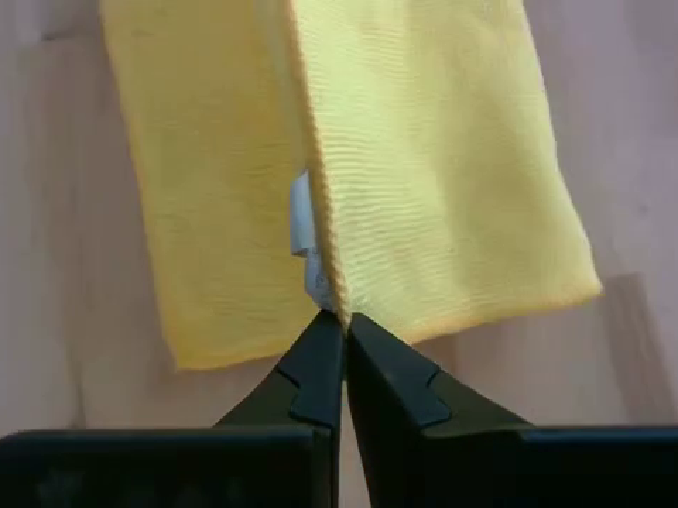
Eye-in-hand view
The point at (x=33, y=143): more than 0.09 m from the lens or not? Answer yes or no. yes
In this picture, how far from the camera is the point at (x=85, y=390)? 0.166 m
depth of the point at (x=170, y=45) 0.175 m
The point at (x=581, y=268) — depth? 0.155 m
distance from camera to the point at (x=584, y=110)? 0.183 m
